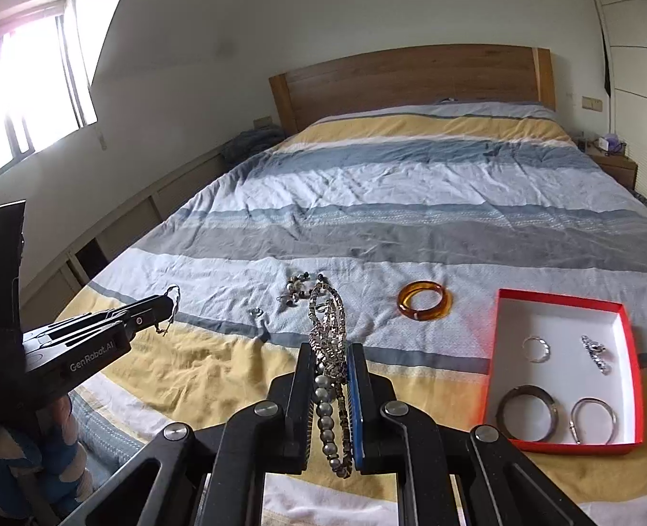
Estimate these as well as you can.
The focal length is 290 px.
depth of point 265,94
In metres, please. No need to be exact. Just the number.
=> 1.90
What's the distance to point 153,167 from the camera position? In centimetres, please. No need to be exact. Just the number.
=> 151
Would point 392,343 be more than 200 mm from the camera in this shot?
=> Yes
